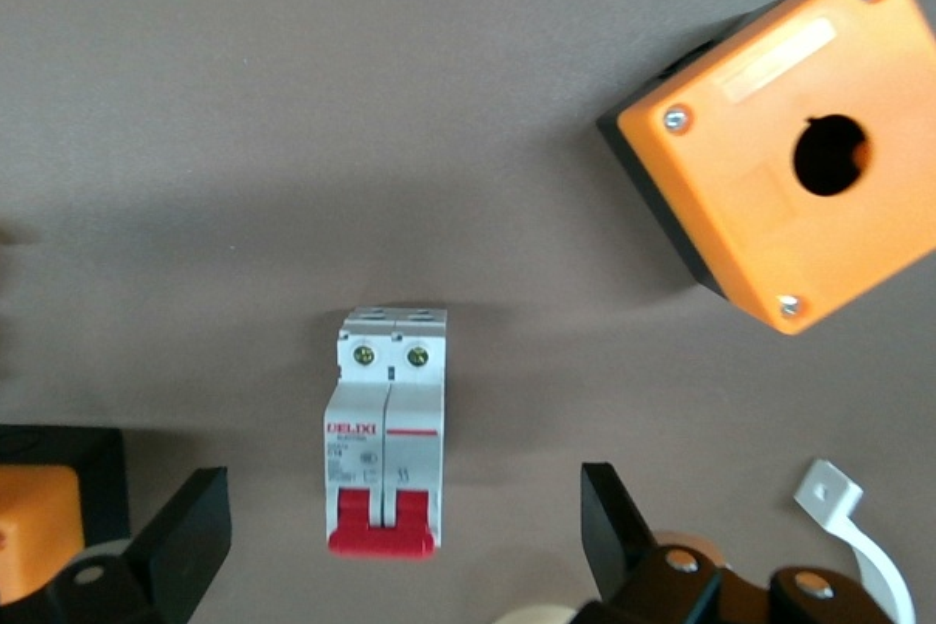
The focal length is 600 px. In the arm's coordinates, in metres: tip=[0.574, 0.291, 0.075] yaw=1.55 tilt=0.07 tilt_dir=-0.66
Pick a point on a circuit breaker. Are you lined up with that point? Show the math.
Circuit breaker: at (384, 417)
Where the gripper would land: (409, 449)
Error right in the image ≈ -0.007 m
Error up in the image ≈ 0.010 m
Image right, in the arm's axes = (cos(yaw), sin(yaw)) = (cos(1.55), sin(1.55)) = (0.021, 1.000)
Image up, in the arm's axes = (-sin(yaw), cos(yaw)) = (-1.000, 0.021)
Move = error right × image right + error up × image up = -0.007 × (0.021, 1.000) + 0.010 × (-1.000, 0.021) = (-0.010, -0.007) m
Target = tip + move = (0.574, 0.291) + (-0.010, -0.007) = (0.564, 0.284) m
Length of the move = √((-0.010)² + (-0.007)²) = 0.012 m
Lined up (within 0.02 m)? 0.012 < 0.02, so yes
